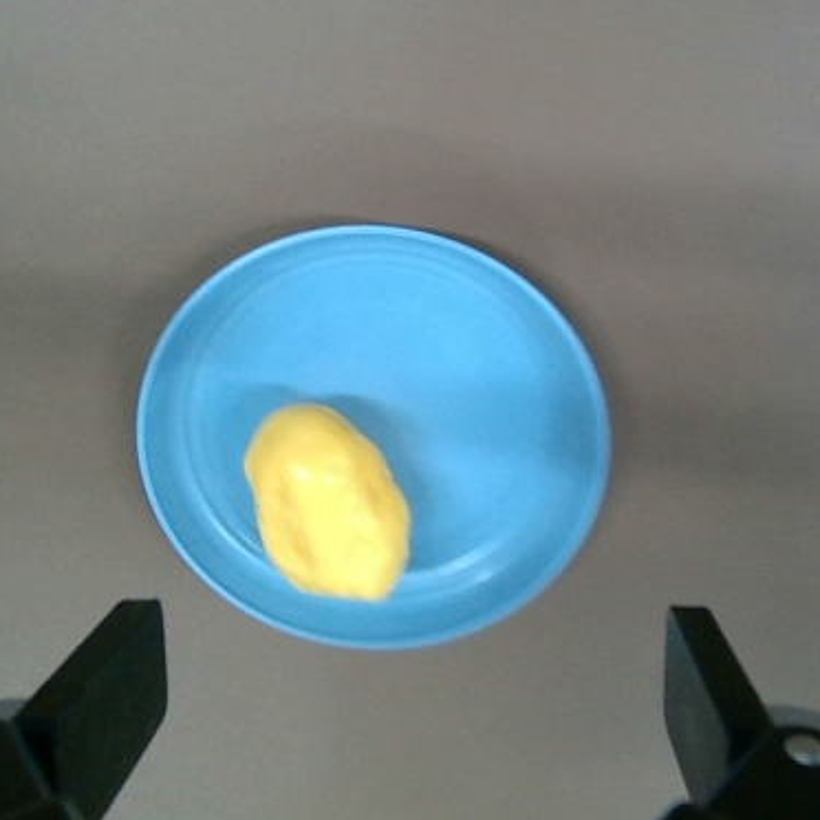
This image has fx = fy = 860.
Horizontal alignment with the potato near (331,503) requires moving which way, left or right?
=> left
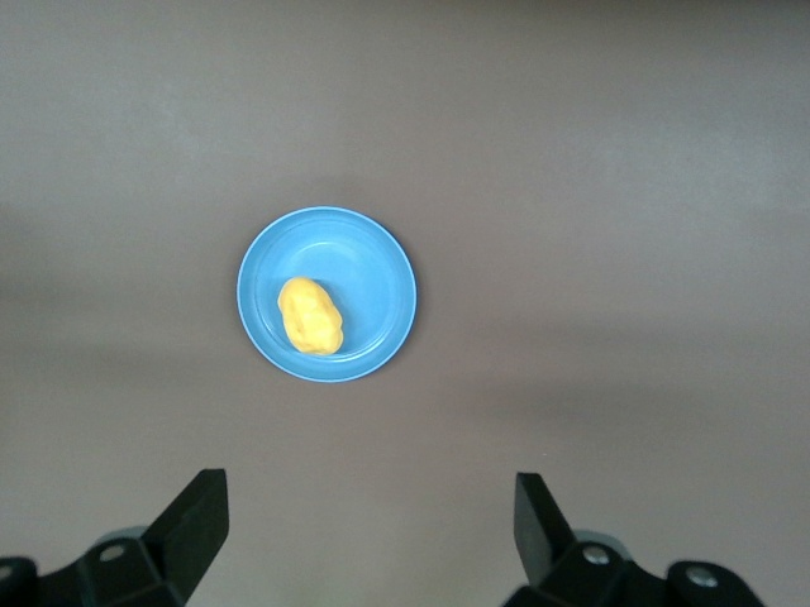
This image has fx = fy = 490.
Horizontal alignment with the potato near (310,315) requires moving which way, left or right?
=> left
